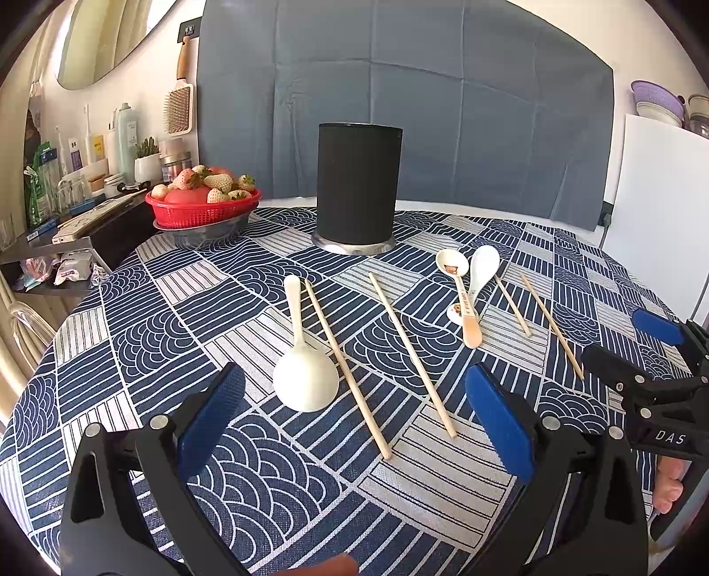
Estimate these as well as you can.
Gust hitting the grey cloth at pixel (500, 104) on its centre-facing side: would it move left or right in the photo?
right

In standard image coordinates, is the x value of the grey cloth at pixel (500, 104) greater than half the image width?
yes

